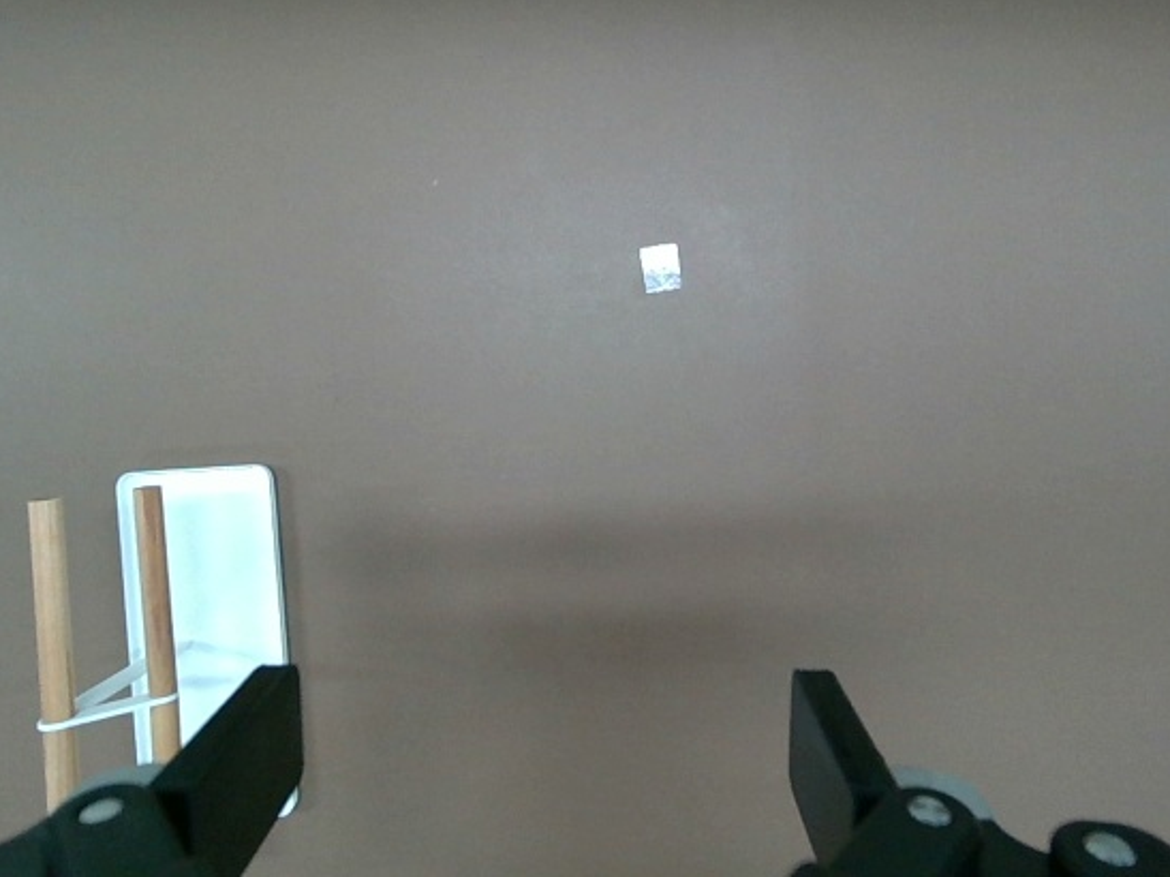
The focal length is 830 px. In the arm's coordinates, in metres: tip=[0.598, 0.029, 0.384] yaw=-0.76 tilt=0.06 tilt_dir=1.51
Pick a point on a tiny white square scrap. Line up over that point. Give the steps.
Tiny white square scrap: at (659, 257)
Where the gripper would land: (612, 442)
Gap right in the image ≈ 0.035 m
Gap up in the image ≈ 0.123 m
Image right, in the arm's axes = (cos(yaw), sin(yaw)) = (cos(-0.76), sin(-0.76)) = (0.725, -0.689)
Image up, in the arm's axes = (-sin(yaw), cos(yaw)) = (0.689, 0.725)
Move = gap right · image right + gap up · image up = 0.035 · (0.725, -0.689) + 0.123 · (0.689, 0.725) = (0.110, 0.065) m
Target = tip + move = (0.598, 0.029) + (0.110, 0.065) = (0.708, 0.094) m
Length of the move = √(0.110² + 0.065²) = 0.128 m
Lined up to begin with (within 0.02 m)? 0.128 ≥ 0.02, so no
